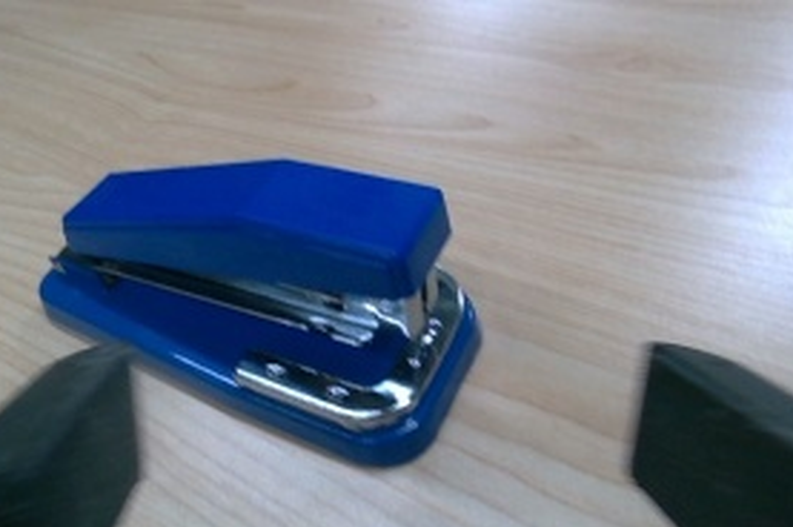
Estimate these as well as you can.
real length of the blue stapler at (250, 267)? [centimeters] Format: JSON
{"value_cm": 11.8}

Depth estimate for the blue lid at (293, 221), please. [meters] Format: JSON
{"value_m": 0.132}

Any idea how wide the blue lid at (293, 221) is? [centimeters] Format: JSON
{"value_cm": 2.8}

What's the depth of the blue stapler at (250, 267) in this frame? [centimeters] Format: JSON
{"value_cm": 14.5}

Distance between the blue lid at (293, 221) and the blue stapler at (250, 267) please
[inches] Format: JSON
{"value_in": 0.7}

